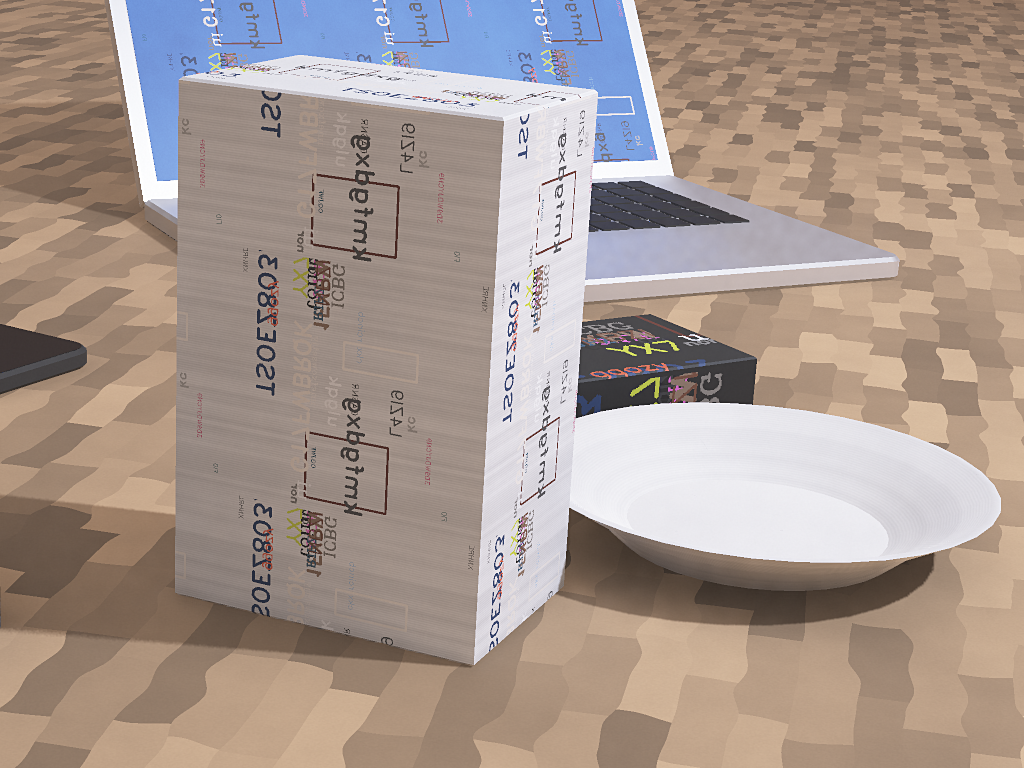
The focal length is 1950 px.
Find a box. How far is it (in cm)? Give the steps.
Location: (378, 346)
Endpoints: (350, 636), (389, 65)
Apparent size = sqrt((389 - 350)^2 + (636 - 65)^2) = 572 px
True size: about 16.0 cm
Depth = focal length * true size / apparent size = 1950 * 16.0 / 572 = 54.5 cm
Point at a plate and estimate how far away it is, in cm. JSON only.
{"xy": [772, 493], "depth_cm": 65.9}
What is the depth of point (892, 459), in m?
0.66
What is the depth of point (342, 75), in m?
0.54
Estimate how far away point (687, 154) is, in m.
1.31
